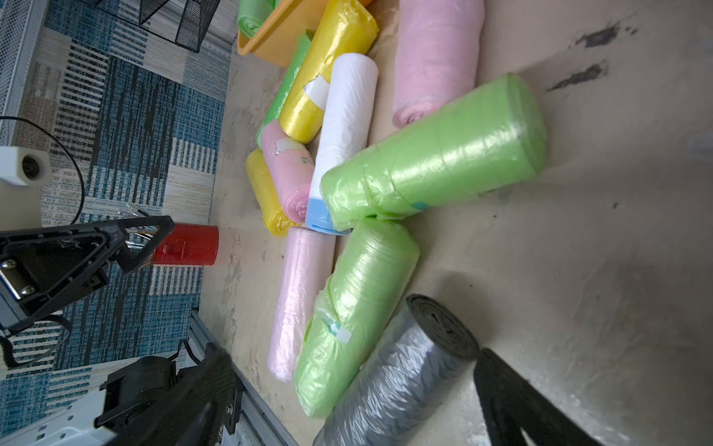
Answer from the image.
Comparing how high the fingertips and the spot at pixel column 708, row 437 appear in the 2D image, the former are higher.
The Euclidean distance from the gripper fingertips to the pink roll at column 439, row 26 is 6.8 inches.
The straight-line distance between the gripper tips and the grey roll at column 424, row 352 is 2.2 inches.
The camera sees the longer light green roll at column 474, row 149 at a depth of 4.8 inches.
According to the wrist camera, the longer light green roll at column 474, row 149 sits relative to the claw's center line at 2.5 inches up.
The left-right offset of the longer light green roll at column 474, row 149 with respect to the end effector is 2.3 inches right.
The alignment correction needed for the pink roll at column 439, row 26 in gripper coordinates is 2.0 inches right and 4.6 inches up.
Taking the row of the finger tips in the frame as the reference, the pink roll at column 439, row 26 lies above it.
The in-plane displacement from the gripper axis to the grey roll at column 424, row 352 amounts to 1.5 inches right and 1.2 inches down.
